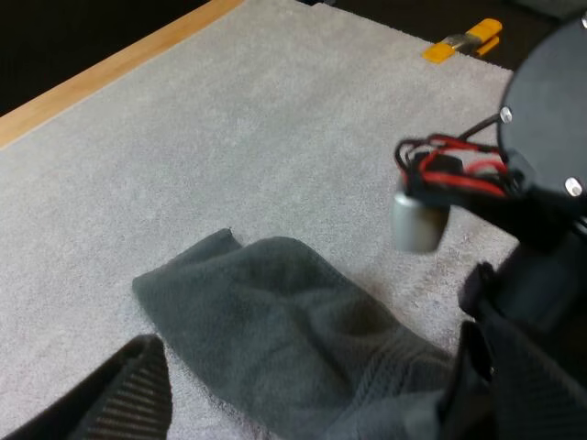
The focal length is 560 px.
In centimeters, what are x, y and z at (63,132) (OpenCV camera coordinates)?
(-25.4, -10.3, 59.3)

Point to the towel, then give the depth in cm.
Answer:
(293, 331), 41.2 cm

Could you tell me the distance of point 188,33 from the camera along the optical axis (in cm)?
71.0

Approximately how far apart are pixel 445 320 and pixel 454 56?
1.180 feet

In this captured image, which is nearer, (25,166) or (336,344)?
(336,344)

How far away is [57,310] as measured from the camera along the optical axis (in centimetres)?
45.0

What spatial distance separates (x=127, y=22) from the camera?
2.415 ft

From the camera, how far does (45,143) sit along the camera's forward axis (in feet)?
1.907

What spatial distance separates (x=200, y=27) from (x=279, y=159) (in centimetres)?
27.3

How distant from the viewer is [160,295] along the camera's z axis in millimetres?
448

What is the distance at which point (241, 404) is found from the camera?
0.390 m

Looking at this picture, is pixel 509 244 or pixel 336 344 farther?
pixel 509 244

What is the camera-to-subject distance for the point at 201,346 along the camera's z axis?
0.415 m

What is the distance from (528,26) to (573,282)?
1.978 feet

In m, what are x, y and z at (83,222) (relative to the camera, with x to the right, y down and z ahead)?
(-0.202, -0.007, 0.510)

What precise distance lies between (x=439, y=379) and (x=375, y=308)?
0.075 meters

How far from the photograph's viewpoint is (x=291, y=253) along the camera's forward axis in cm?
46.9
